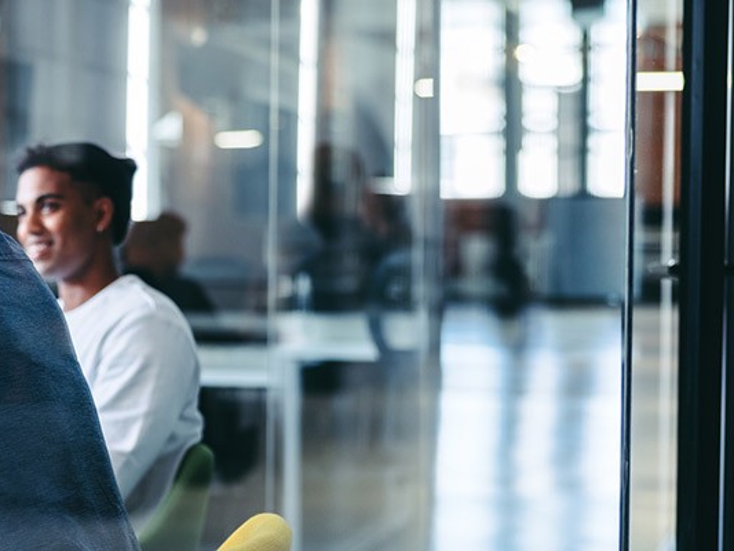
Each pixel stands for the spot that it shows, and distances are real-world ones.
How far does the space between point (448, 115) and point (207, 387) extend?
1180 millimetres

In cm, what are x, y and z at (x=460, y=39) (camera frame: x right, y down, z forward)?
(30, -75, 467)

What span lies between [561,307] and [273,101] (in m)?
4.06

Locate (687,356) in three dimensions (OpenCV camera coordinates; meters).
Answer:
(0.41, 0.10, 1.92)

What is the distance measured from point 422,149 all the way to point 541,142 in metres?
1.70

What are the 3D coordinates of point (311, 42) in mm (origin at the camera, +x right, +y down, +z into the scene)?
(-153, -649, 4031)

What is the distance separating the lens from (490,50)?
16.7 feet

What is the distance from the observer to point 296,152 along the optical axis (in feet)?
13.1

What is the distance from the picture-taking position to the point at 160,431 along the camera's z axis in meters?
2.61

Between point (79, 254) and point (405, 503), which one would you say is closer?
point (79, 254)

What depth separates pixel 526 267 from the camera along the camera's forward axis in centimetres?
961

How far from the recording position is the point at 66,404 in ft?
4.79

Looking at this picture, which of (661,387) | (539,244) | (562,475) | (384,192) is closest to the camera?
(661,387)

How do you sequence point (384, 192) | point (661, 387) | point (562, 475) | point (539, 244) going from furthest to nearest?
point (539, 244)
point (562, 475)
point (384, 192)
point (661, 387)

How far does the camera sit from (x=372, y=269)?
4.22 meters

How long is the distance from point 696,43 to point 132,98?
2199mm

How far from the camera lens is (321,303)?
4.15 meters

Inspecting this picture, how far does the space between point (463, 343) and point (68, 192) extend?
157 inches

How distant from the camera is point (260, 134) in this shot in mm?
3945

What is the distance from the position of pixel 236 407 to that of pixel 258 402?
67 mm

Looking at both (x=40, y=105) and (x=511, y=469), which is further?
(x=511, y=469)

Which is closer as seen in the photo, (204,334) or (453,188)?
(204,334)

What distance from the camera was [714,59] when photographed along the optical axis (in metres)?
1.89
